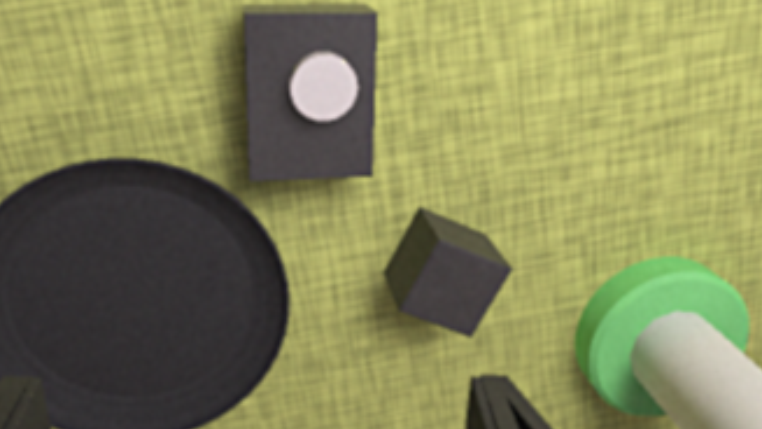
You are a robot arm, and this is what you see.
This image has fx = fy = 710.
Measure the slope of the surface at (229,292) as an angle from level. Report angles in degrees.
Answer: 0°
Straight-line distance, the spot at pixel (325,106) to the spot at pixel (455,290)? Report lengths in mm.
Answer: 106 millimetres
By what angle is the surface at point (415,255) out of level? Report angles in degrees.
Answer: 89°
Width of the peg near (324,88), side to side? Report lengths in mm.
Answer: 27 millimetres
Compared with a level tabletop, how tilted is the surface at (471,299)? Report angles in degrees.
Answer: 0°
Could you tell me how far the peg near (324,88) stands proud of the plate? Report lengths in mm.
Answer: 7 millimetres
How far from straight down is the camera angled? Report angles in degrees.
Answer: 26°
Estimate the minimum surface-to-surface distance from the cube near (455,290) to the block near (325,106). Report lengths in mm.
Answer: 39 millimetres
